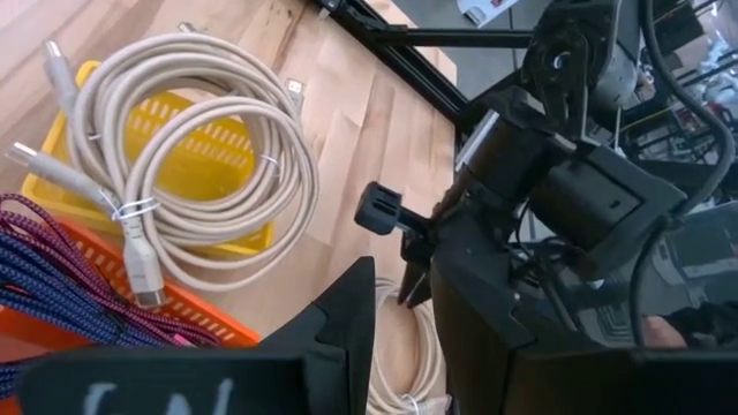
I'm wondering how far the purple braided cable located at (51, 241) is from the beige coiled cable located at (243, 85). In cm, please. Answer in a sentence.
That's roughly 15.2cm.
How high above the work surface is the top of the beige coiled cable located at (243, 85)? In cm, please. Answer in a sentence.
Its top is 12.3cm up.
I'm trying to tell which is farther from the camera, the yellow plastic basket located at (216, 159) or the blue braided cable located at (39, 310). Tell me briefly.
The yellow plastic basket, by depth.
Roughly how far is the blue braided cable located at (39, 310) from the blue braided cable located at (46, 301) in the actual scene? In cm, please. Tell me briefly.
About 0.6cm, straight-line.
